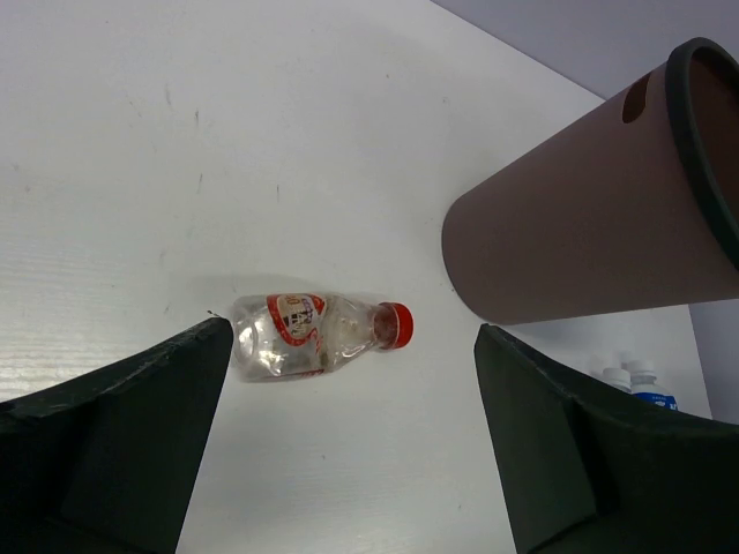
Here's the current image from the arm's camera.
Q1. What's the distance from my viewpoint to pixel (x=393, y=518)?
A) 37.4 centimetres
B) 75.8 centimetres
A1. A

Q2. From pixel (x=509, y=296), how far is pixel (x=118, y=232)?
A) 32.9 centimetres
B) 16.7 centimetres
C) 128.1 centimetres
D) 65.0 centimetres
A2. A

Q3. depth from camera for pixel (x=581, y=314)
A) 41.0 centimetres
B) 26.1 centimetres
C) 16.6 centimetres
D) 10.6 centimetres
A3. A

